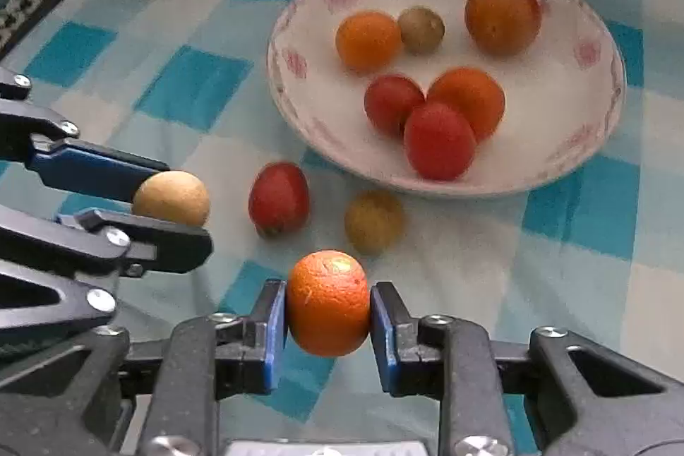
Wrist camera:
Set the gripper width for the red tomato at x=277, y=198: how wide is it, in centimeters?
About 3 cm.
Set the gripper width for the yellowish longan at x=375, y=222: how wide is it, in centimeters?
About 3 cm.
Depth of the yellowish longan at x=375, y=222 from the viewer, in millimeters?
I'd say 215 mm.
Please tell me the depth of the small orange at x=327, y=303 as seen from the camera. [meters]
That's 0.13 m.
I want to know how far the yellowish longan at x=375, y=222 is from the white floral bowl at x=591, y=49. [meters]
About 0.15 m.
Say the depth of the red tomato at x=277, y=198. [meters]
It's roughly 0.22 m from the lens.
